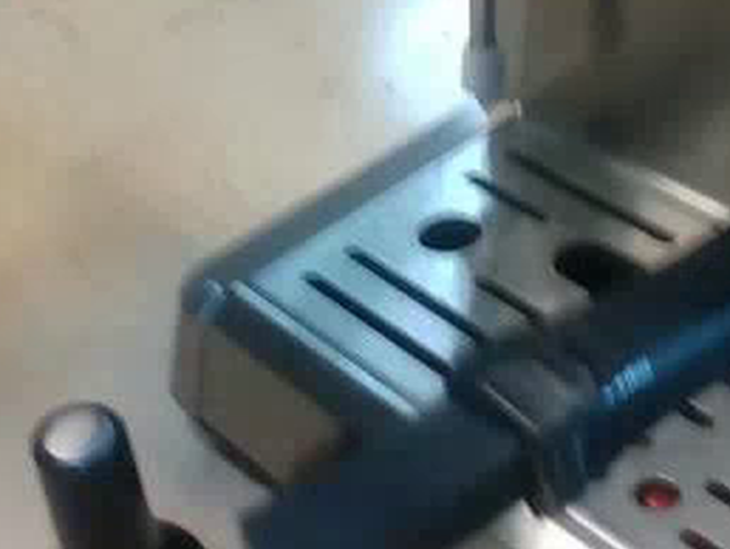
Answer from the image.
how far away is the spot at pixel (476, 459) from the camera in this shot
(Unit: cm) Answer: Approximately 28.7 cm.
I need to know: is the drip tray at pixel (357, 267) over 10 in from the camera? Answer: Yes.
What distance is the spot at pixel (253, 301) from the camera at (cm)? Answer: Approximately 48.0 cm.
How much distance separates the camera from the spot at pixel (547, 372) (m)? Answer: Approximately 0.296 m.
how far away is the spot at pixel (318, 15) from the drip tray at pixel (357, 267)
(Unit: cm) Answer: Approximately 24.1 cm.
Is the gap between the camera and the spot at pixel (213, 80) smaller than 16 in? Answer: No.
